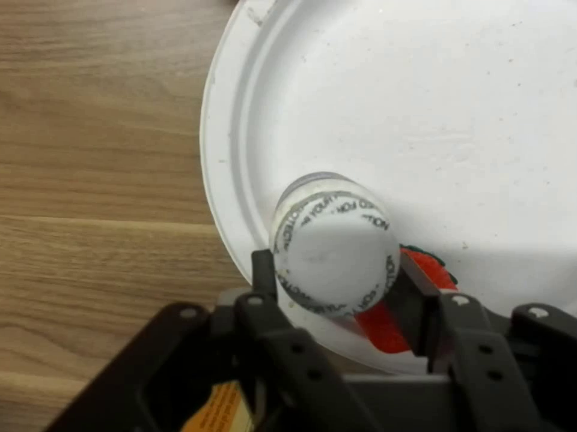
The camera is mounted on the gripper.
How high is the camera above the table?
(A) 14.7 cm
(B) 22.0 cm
B
